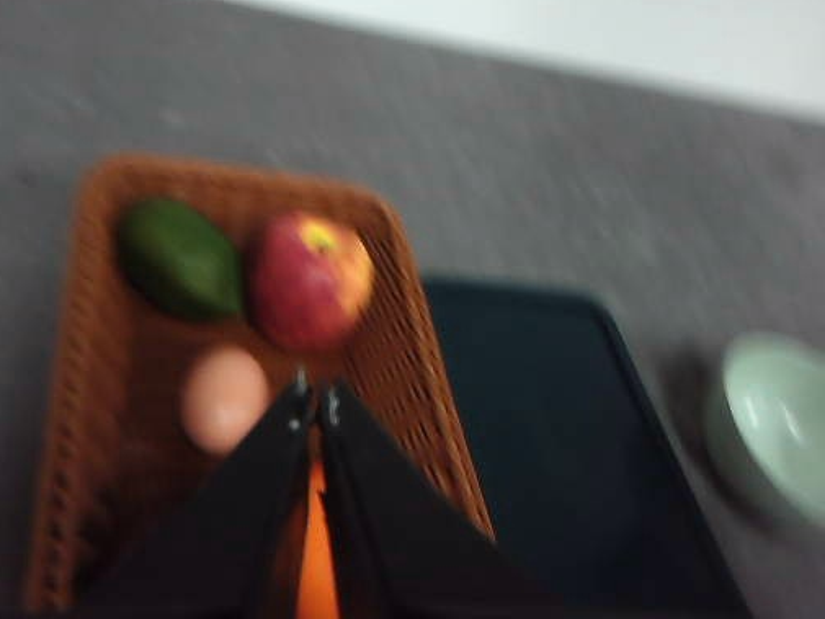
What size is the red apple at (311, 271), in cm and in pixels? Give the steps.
Real size ≈ 7.9 cm
Opposite edges: (311, 214), (311, 350)
Apparent size = 350 - 214 = 136 px
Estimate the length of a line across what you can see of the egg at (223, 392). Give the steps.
Real size ≈ 5.2 cm
Opposite edges: (188, 435), (253, 358)
Apparent size = sqrt((253 - 188)^2 + (435 - 358)^2) = 101 px
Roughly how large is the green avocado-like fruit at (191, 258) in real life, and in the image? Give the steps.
Real size ≈ 6.7 cm
Opposite edges: (119, 262), (239, 256)
Apparent size = sqrt((239 - 119)^2 + (262 - 256)^2) = 120 px
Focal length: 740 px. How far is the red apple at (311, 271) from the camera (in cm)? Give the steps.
Distance = focal length * real size / apparent size = 740 * 7.9 / 136 = 43.0 cm
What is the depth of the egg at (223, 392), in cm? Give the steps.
Distance = focal length * real size / apparent size = 740 * 5.2 / 101 = 38.1 cm
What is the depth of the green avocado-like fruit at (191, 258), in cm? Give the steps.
Distance = focal length * real size / apparent size = 740 * 6.7 / 120 = 41.3 cm
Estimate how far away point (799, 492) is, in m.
0.513
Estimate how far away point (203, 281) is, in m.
0.407
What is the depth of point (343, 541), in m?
0.095
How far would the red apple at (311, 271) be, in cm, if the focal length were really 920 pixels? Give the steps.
Distance = focal length * real size / apparent size = 920 * 7.9 / 136 = 53.4 cm
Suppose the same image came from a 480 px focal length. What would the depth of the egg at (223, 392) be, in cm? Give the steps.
Distance = focal length * real size / apparent size = 480 * 5.2 / 101 = 24.7 cm
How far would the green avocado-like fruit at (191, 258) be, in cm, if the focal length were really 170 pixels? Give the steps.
Distance = focal length * real size / apparent size = 170 * 6.7 / 120 = 9.5 cm
